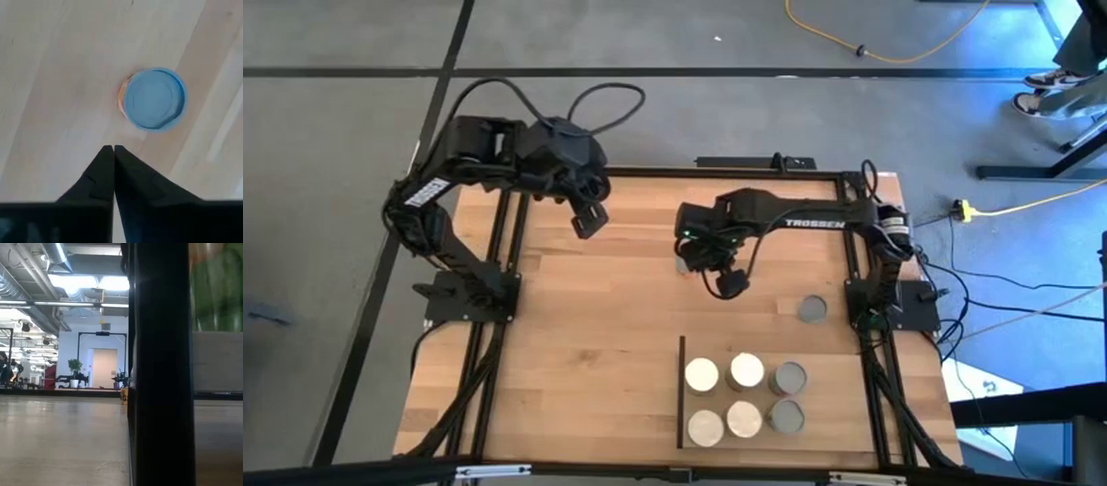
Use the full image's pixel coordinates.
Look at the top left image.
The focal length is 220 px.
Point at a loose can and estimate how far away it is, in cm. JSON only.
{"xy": [153, 99], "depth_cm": 21.8}
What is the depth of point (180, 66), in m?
0.244
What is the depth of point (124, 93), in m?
0.219
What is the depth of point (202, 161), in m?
0.266
